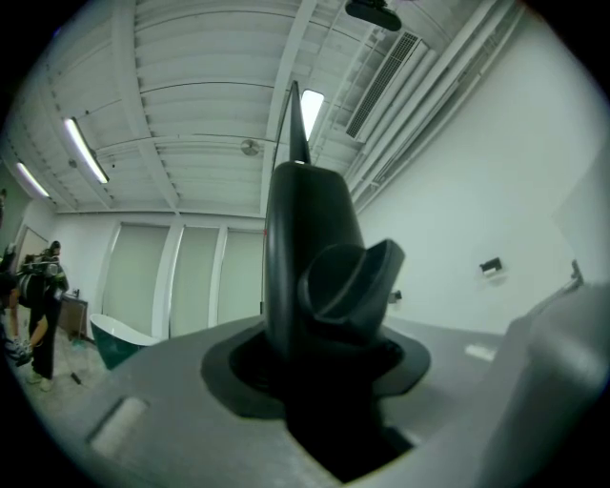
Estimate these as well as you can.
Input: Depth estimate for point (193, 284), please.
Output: approx. 1.84 m
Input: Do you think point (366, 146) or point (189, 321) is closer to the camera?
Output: point (366, 146)
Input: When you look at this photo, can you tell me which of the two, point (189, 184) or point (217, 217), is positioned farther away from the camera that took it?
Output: point (217, 217)
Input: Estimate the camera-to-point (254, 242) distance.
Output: approx. 2.50 m
